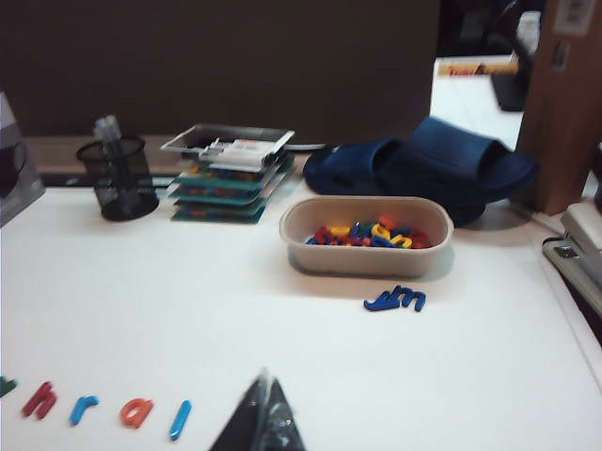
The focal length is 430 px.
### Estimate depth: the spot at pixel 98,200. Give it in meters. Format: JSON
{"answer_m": 0.625}

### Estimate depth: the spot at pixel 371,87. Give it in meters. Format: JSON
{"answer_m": 0.704}

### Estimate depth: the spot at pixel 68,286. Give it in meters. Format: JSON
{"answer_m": 0.505}

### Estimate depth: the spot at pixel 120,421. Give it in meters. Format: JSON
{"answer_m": 0.350}

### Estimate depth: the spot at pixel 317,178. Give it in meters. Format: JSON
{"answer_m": 0.648}

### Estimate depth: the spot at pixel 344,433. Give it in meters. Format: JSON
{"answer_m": 0.328}

